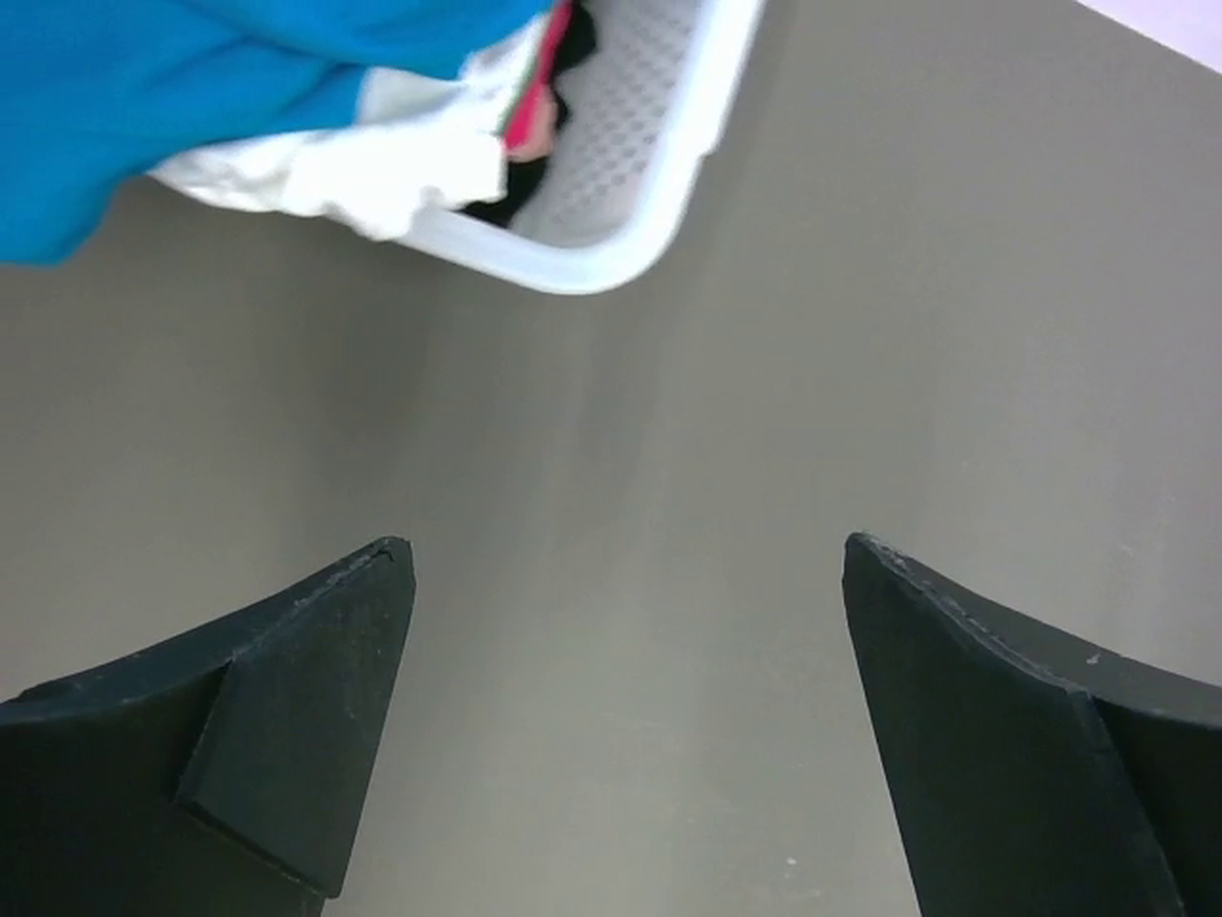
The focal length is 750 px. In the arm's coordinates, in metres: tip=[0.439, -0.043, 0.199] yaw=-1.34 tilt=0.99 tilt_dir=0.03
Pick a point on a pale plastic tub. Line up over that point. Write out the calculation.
Pale plastic tub: at (652, 100)
Going straight down, the gripper lands at: (511, 540)
Gap right in the picture ≈ 0.034 m
Gap up in the picture ≈ 0.148 m
Picture right, in the arm's axes = (cos(yaw), sin(yaw)) = (cos(-1.34), sin(-1.34)) = (0.229, -0.973)
Picture up, in the arm's axes = (-sin(yaw), cos(yaw)) = (0.973, 0.229)
Move = gap right × picture right + gap up × picture up = 0.034 × (0.229, -0.973) + 0.148 × (0.973, 0.229) = (0.152, 0.001) m
Goal = tip + move = (0.439, -0.043) + (0.152, 0.001) = (0.591, -0.042) m
Length of the move = √(0.152² + 0.001²) = 0.152 m
Already lined up (within 0.02 m)? 0.152 ≥ 0.02, so no
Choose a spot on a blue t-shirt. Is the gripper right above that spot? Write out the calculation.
Blue t-shirt: at (111, 85)
Going straight down, the gripper lands at: (511, 540)
Gap right in the picture ≈ -0.101 m
Gap up in the picture ≈ 0.094 m
Picture right, in the arm's axes = (cos(yaw), sin(yaw)) = (cos(-1.34), sin(-1.34)) = (0.229, -0.973)
Picture up, in the arm's axes = (-sin(yaw), cos(yaw)) = (0.973, 0.229)
Move = gap right × picture right + gap up × picture up = -0.101 × (0.229, -0.973) + 0.094 × (0.973, 0.229) = (0.068, 0.120) m
Goal = tip + move = (0.439, -0.043) + (0.068, 0.120) = (0.507, 0.077) m
Length of the move = √(0.068² + 0.120²) = 0.138 m
Lined up (within 0.02 m)? 0.138 ≥ 0.02, so no
